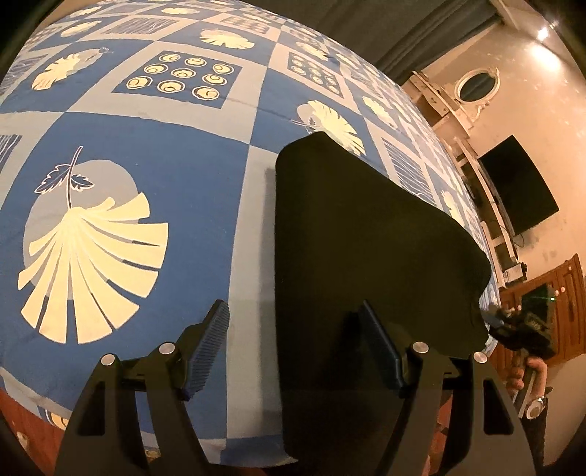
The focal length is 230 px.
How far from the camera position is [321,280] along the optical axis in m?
0.150

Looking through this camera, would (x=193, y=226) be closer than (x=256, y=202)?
Yes

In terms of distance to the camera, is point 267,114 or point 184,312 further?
point 267,114

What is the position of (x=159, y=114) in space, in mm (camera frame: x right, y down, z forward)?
(-132, -129, 164)

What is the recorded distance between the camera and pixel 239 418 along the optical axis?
10.7 cm

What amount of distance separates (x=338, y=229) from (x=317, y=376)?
109 mm

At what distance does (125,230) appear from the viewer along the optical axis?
11.7 centimetres

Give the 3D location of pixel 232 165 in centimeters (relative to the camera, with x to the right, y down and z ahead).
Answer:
(-5.3, -6.9, 18.1)

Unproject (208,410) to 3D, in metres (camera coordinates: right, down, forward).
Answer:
(-0.051, 0.099, 0.100)

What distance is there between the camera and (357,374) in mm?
130

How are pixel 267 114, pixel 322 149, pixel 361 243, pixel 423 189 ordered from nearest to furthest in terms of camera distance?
pixel 361 243, pixel 322 149, pixel 267 114, pixel 423 189

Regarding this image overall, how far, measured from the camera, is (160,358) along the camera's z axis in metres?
0.063

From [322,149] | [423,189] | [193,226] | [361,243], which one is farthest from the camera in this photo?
[423,189]

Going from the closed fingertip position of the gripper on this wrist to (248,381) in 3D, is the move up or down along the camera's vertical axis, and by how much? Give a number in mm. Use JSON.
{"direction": "down", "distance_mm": 51}

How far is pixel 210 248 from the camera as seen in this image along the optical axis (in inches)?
5.68

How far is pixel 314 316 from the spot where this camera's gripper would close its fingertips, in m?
0.020

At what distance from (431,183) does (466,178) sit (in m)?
1.684

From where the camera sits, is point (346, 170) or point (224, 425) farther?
point (346, 170)

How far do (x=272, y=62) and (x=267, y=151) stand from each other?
287 mm

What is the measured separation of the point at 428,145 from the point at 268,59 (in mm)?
643

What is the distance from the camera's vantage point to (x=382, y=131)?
0.428 meters

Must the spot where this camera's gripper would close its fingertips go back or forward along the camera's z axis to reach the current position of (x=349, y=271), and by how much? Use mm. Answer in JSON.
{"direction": "forward", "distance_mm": 31}

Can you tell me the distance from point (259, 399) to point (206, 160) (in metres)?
0.185

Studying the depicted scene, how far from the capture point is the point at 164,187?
0.142 m

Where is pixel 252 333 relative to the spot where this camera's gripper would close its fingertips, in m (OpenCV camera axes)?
(-0.026, 0.022, 0.005)

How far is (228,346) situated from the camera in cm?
12.4

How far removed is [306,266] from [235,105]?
20.4cm
